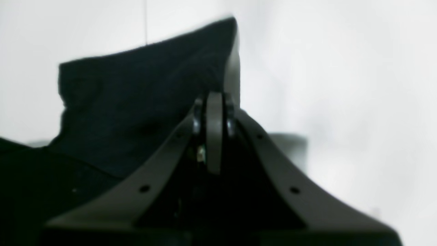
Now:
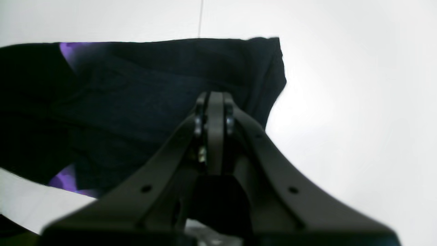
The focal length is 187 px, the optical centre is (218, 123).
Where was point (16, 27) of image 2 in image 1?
out of view
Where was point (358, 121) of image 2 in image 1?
out of view
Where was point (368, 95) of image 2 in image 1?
out of view
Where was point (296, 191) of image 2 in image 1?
on the gripper
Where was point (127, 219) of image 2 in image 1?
on the gripper
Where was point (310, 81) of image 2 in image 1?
out of view
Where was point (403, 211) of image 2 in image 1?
out of view
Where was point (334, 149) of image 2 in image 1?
out of view
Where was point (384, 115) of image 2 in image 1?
out of view
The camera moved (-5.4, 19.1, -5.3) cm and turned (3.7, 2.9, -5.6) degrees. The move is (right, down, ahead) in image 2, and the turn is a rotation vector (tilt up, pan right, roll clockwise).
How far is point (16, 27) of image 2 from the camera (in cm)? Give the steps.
Match in image 1: out of view, so can't triangulate
Depth ≈ 22.0 cm
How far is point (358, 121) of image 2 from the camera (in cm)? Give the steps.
Match in image 1: out of view, so can't triangulate
Depth ≈ 20.9 cm
